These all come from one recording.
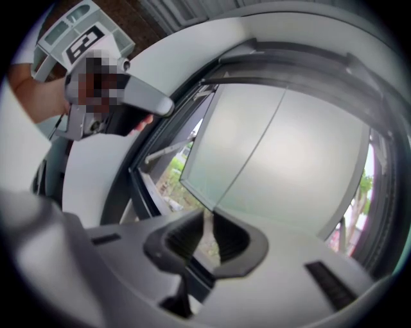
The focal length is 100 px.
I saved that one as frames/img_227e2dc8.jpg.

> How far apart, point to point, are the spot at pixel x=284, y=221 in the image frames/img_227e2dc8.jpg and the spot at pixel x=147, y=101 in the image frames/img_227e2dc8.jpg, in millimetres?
541 millimetres.
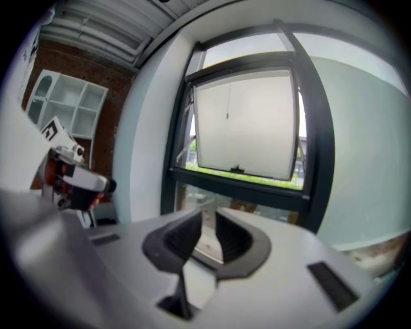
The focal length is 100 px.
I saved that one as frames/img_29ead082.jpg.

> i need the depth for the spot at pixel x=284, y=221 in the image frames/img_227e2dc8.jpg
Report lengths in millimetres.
299 millimetres.
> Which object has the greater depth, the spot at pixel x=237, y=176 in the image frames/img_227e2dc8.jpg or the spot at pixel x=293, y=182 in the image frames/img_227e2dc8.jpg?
The spot at pixel x=237, y=176 in the image frames/img_227e2dc8.jpg.
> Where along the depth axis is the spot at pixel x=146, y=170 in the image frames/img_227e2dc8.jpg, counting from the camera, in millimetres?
463 millimetres.
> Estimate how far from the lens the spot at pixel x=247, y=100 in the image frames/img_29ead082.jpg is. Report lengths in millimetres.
607 millimetres.
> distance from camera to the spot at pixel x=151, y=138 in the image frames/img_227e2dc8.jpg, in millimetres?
382 millimetres.
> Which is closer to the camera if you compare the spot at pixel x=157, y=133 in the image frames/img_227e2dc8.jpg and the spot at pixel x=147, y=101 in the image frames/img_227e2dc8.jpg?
The spot at pixel x=147, y=101 in the image frames/img_227e2dc8.jpg.
